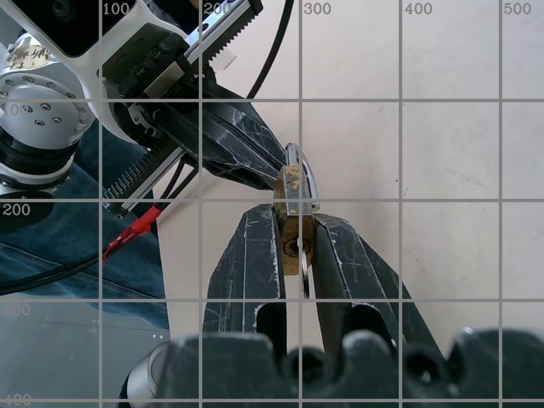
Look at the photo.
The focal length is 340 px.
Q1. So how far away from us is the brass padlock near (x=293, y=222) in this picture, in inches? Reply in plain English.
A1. Estimated at 3.4 inches.

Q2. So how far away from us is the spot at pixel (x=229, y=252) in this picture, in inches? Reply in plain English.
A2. The camera is 2.9 inches from the spot at pixel (x=229, y=252).

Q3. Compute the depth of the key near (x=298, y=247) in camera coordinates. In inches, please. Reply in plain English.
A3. Roughly 3.6 inches.

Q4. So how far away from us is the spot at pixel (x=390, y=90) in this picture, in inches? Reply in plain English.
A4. Maybe 10.0 inches.

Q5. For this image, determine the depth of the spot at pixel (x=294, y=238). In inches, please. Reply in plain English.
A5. Roughly 3.6 inches from the viewpoint.

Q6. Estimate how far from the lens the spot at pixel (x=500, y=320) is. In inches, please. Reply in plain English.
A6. Around 5.5 inches.

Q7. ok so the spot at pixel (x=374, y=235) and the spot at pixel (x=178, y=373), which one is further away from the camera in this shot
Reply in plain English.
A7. The more distant is the spot at pixel (x=374, y=235).

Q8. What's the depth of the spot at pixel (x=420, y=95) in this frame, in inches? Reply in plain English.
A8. It's about 9.2 inches away.

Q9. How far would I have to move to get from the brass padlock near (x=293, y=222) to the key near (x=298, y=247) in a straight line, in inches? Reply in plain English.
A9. They're about 0.3 inches apart.

